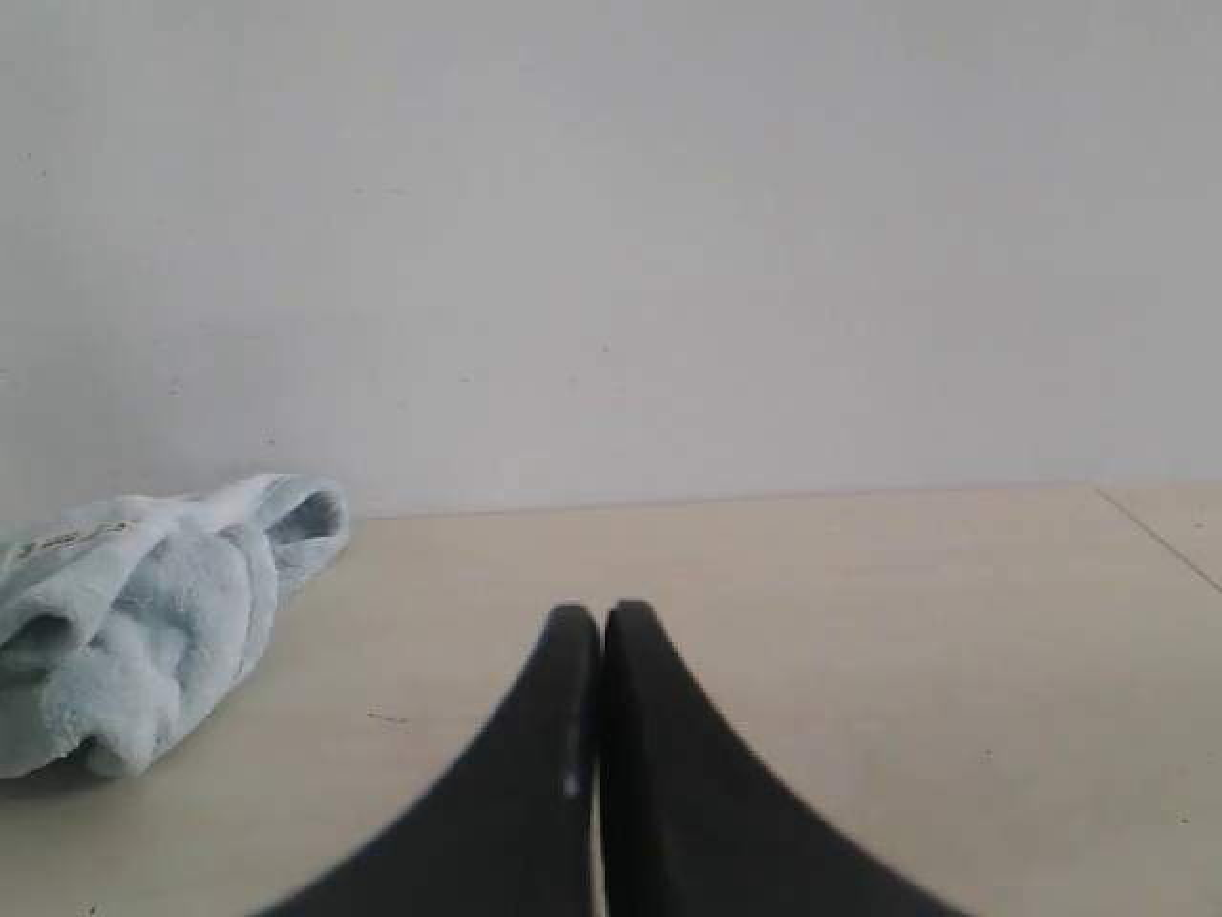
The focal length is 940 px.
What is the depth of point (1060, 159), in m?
0.613
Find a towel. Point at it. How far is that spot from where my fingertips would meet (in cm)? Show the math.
Where the fingertips would meet: at (603, 667), depth ≈ 12.0 cm
Towel: at (142, 602), depth ≈ 44.5 cm
Forward = object depth − fingertip depth = 44.5 − 12.0 = 32.5 cm
Right of the fingertips ≈ -21.8 cm
Down from the fingertips ≈ 5.5 cm
Straight-line distance = √(forward² + right² + down²) = √(32.5² + (-21.8)² + 5.5²) = 39.5 cm
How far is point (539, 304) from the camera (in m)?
0.644
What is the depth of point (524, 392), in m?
0.668
